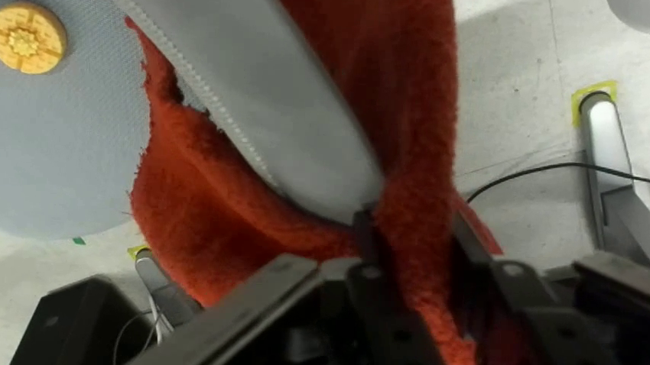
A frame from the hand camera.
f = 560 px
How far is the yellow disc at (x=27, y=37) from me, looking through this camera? Estimated at 57.4 cm.
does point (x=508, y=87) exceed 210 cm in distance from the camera No
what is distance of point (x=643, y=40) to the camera It's about 111.1 cm away.
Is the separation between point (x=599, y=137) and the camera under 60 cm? No
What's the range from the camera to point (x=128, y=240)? Looks like 136.8 cm.
